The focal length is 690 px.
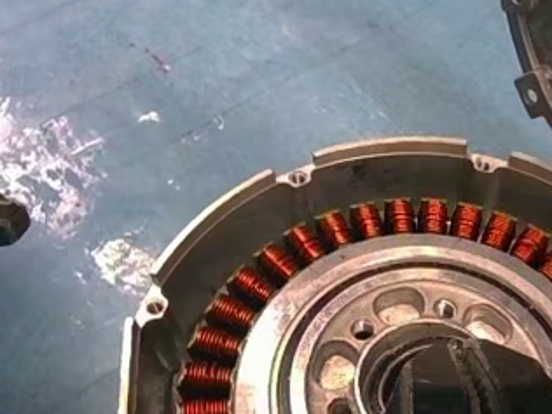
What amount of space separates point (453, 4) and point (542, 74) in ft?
0.349

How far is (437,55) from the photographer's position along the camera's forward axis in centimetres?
20.0

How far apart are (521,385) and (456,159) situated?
0.062 metres

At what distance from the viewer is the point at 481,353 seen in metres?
0.089

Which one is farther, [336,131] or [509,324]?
[336,131]

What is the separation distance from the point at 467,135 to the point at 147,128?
84mm

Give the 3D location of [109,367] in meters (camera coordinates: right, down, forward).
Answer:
(-0.035, 0.034, 0.148)

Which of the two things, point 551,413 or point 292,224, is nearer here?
point 551,413

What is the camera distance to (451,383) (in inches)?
3.07

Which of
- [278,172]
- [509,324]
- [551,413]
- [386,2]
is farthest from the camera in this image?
[386,2]

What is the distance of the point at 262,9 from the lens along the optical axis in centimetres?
21.9

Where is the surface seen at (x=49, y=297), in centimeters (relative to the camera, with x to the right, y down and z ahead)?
(-5.0, 2.1, 16.1)

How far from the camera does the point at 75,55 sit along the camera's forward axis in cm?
21.2

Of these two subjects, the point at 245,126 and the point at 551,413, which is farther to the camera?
the point at 245,126

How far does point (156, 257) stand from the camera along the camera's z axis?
0.165 metres

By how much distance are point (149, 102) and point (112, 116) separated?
0.41 inches

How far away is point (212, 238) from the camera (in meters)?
0.129

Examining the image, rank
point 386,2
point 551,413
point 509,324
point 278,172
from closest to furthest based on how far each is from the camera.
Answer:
point 551,413
point 509,324
point 278,172
point 386,2

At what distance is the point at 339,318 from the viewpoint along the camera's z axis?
0.390ft

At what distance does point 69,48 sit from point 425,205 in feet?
0.416

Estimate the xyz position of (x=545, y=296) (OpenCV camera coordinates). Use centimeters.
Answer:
(4.8, 1.6, 11.7)

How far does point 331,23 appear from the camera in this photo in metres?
0.214
